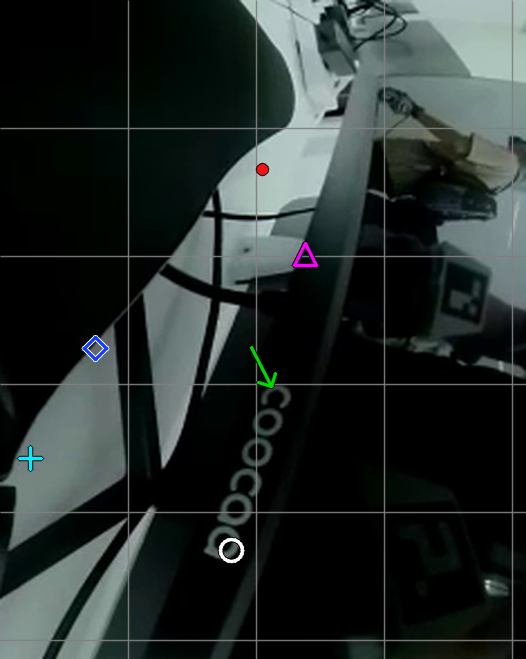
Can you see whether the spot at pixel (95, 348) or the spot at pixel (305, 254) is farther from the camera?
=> spot at pixel (95, 348)
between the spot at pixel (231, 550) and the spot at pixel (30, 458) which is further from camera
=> spot at pixel (30, 458)
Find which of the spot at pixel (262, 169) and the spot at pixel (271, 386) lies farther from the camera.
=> spot at pixel (262, 169)
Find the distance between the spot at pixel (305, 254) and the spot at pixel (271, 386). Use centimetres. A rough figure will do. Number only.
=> 5
